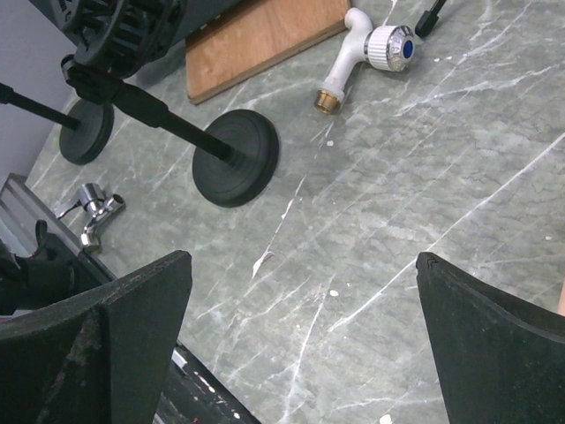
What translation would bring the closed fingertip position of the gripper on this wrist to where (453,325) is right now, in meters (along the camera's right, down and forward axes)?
(0.040, 0.014, -0.046)

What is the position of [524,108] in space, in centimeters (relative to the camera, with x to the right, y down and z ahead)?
(18.9, -8.1, 28.1)

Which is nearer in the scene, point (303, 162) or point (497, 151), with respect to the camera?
point (497, 151)

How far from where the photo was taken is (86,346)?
8.7 cm

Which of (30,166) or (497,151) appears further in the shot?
(30,166)

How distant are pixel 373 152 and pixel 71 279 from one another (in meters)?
0.41

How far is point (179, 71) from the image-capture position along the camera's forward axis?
20.64 inches

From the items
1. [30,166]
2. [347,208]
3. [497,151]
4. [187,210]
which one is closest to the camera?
[497,151]

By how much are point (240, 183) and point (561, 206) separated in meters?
0.28

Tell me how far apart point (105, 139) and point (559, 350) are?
2.002ft

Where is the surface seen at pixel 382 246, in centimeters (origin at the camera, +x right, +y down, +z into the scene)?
(8.5, 2.9, 31.9)

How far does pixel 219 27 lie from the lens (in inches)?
18.90

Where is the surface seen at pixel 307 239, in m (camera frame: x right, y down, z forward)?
(0.024, 0.026, 0.360)

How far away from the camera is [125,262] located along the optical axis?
492mm

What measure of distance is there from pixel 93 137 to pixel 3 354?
0.57 m

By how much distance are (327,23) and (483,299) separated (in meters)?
0.37

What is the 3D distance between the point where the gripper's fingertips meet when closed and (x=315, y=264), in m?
0.20

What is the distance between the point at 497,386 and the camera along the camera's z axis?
3.05 inches

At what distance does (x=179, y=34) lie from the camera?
0.48m

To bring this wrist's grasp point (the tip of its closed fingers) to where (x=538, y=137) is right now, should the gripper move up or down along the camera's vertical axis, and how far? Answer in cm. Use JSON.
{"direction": "up", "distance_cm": 7.5}

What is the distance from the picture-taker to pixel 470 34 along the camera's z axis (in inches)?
12.55

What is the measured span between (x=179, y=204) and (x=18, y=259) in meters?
0.20

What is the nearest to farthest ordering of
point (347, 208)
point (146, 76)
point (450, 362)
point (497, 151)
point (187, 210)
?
point (450, 362) → point (497, 151) → point (347, 208) → point (187, 210) → point (146, 76)

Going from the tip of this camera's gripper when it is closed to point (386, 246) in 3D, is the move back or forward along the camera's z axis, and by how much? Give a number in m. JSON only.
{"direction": "forward", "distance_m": 0.168}

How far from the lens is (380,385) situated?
0.968 ft

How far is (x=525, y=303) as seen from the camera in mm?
87

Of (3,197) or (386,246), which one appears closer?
(386,246)
